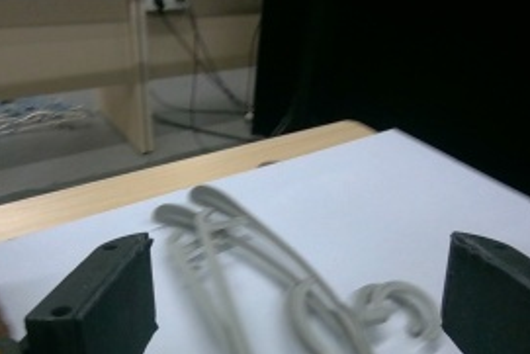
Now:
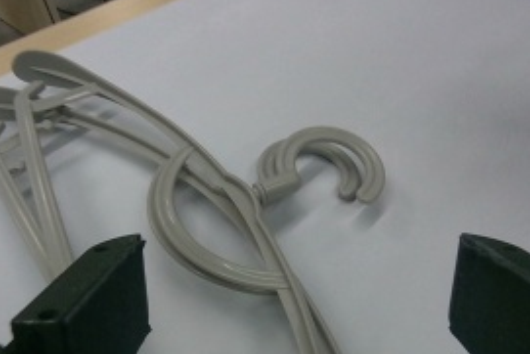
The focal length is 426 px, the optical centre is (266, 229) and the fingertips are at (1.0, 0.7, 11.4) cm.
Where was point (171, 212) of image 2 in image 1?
[303, 318]
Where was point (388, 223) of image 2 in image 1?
out of view
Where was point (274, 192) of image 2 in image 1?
[371, 320]
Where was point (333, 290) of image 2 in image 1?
out of view
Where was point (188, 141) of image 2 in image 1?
[312, 273]
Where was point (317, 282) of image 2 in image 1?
out of view
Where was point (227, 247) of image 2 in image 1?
[333, 348]
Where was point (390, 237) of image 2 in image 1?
out of view
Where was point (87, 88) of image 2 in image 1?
[240, 219]
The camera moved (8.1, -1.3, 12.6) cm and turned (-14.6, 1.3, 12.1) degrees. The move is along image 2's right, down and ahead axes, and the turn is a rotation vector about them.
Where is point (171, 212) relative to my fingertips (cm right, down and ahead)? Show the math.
Match in image 1: (303, 318)
Lens distortion: small
Without the rotation = (303, 318) rotated by (14.6, -1.3, -12.1) degrees = (299, 200)
Shift in x = 299 − 171 = 128 px
Pixels from centre = 299 − 266 = 33 px
Depth = (focal length × move right − pixels from centre × move ahead) ÷ shift = (426 × 8.1 − 33 × 12.6) ÷ 128 = (3450.6 − 415.8) ÷ 128 = 3034.8 ÷ 128 = 23.7 cm
Right of the camera = (x − centre x) × depth ÷ focal length = (171 − 266) × 23.7 ÷ 426 = -5.3 cm
Down from the camera = (y − centre y) × depth ÷ focal length = (212 − 229) × 23.7 ÷ 426 = -0.9 cm
From the fingertips = (right, down, depth) − fingertips = (-5.3, -0.9, 23.7) − (1.0, 0.7, 11.4) = (-6.3, -1.6, 12.3) cm
Between the fingers? no
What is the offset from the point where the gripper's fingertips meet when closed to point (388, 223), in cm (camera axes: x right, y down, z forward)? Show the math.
Match in image 1: out of view, so can't triangulate
Depth ≈ 25.8 cm
Right of the camera = (x − centre x) × depth ÷ focal length = (388 − 266) × 25.8 ÷ 426 = 7.4 cm
Down from the camera = (y − centre y) × depth ÷ focal length = (223 − 229) × 25.8 ÷ 426 = -0.4 cm
From the fingertips = (right, down, depth) − fingertips = (7.4, -0.4, 25.8) − (1.0, 0.7, 11.4) = (6.4, -1.1, 14.4) cm
Between the fingers? no
